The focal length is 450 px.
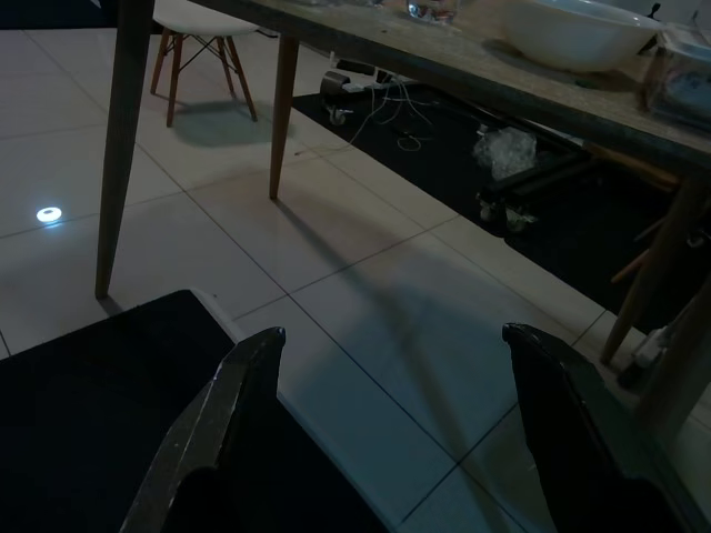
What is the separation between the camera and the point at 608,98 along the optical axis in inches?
11.75

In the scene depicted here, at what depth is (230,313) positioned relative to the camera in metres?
0.85

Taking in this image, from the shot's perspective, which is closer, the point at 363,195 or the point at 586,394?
the point at 586,394

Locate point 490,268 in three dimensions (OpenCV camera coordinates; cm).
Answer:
(32.6, 1.6, 109.4)

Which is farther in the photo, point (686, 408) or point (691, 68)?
point (686, 408)

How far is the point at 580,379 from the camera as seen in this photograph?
7.9cm

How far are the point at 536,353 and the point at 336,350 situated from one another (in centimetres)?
75.9

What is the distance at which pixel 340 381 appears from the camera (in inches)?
30.90

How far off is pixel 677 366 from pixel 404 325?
558mm

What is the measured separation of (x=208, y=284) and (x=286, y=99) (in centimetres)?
40.7

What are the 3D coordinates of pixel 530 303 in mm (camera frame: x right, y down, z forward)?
(396, 95, 1023)

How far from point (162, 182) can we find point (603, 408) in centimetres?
118.5

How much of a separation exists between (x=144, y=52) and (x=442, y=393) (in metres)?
0.69

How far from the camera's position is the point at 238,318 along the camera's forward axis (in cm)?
84.1

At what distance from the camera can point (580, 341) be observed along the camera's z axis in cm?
95.8

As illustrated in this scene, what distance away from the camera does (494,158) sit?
1.47 meters

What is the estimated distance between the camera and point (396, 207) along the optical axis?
122.6cm

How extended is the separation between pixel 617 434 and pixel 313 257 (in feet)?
3.12

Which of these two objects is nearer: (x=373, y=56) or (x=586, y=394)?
(x=586, y=394)

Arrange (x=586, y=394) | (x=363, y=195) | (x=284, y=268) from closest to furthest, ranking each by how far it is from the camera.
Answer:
(x=586, y=394)
(x=284, y=268)
(x=363, y=195)

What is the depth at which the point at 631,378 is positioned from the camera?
2.884 ft

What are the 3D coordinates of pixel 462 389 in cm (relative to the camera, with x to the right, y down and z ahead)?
(19.4, 23.2, 82.0)

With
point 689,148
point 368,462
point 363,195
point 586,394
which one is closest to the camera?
point 586,394
